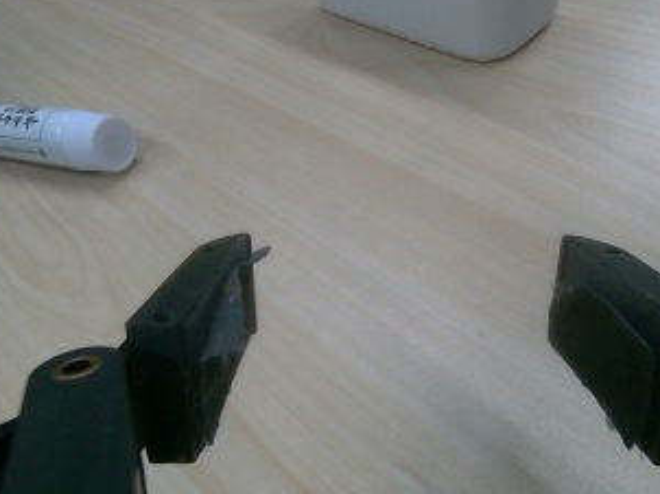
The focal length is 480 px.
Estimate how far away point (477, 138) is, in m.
0.213
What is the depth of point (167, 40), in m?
0.321
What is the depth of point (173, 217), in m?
0.214
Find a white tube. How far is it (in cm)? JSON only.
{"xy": [75, 138], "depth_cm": 21.9}
